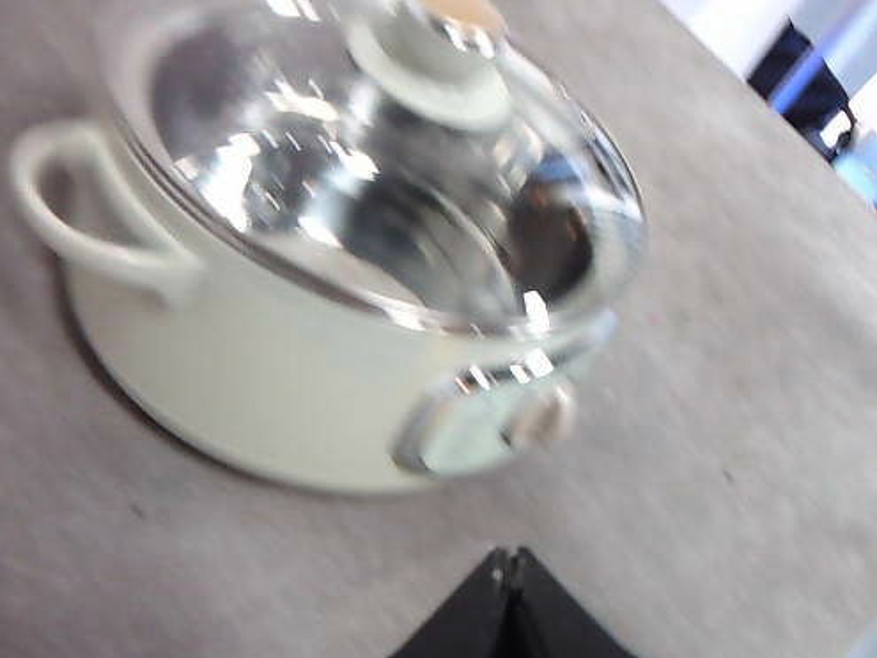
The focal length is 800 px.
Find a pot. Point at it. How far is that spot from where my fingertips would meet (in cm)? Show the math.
Where the fingertips would meet: at (509, 575), depth ~ 13.3 cm
Pot: at (266, 368), depth ~ 30.2 cm
Ahead = object depth - fingertip depth = 30.2 - 13.3 = 16.9 cm
Right of the fingertips ~ -9.1 cm
Down from the fingertips ~ -4.4 cm
Straight-line distance = sqrt(ahead**2 + right**2 + down**2) = sqrt(16.9**2 + (-9.1)**2 + (-4.4)**2) = 19.7 cm
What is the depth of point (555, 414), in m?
0.353
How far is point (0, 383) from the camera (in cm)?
35.1
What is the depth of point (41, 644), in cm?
29.9
